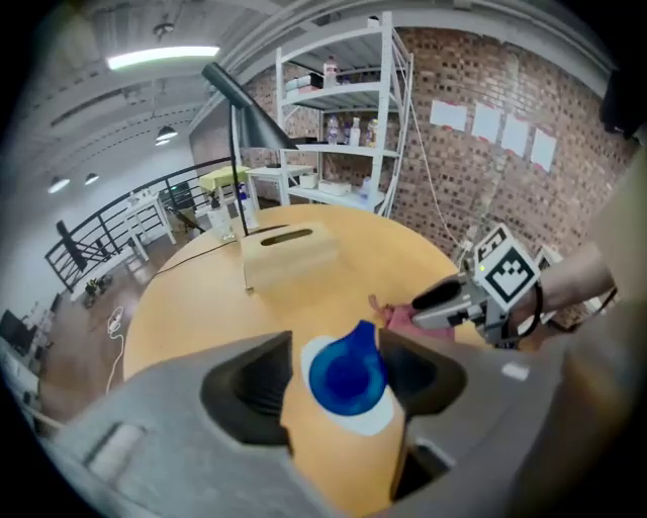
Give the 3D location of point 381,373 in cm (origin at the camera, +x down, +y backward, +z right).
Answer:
(6.0, -6.5, 2.6)

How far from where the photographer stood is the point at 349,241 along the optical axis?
49.9 centimetres

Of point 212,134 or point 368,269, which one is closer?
point 368,269

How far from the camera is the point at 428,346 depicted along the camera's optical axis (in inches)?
2.04

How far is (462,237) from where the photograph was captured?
120.5 cm

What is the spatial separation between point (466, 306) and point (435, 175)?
143.6 cm

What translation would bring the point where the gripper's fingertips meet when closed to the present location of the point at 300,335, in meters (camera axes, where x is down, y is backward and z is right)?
(0.092, -0.149, -0.062)

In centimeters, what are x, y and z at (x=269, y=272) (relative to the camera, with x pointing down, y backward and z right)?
(3.7, -32.7, -13.6)

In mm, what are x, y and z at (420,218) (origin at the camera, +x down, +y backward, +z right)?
(-388, -1384, 908)

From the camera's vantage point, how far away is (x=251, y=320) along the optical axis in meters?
0.274

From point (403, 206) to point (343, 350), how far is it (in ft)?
5.379

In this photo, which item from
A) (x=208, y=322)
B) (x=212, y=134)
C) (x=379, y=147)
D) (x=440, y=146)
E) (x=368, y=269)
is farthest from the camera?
(x=212, y=134)

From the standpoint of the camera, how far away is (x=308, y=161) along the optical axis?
179.5 centimetres

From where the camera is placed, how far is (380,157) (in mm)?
823

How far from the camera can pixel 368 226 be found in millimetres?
590

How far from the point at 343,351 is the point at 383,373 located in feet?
0.081

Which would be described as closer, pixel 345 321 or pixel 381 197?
pixel 345 321

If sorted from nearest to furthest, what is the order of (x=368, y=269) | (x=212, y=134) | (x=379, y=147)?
(x=368, y=269), (x=379, y=147), (x=212, y=134)

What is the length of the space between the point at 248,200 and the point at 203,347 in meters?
0.464

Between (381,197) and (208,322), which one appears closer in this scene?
(208,322)

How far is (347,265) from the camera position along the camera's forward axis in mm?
408

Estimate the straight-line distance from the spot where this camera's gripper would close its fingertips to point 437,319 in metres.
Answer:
0.182

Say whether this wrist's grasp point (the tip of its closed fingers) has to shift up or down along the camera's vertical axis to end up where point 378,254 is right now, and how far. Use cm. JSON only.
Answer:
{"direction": "up", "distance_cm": 5.9}

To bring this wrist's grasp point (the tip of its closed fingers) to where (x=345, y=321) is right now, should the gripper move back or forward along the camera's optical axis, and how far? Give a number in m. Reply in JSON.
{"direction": "forward", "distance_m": 0.175}

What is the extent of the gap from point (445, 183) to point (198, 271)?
172.3cm

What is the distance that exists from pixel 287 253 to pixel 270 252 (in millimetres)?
38

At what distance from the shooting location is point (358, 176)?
1530 mm
